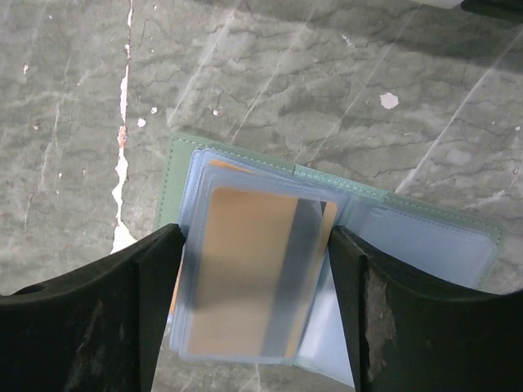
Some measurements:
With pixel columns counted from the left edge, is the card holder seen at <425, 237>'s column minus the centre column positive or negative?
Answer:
positive
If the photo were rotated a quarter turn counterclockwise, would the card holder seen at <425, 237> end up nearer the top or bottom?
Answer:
top
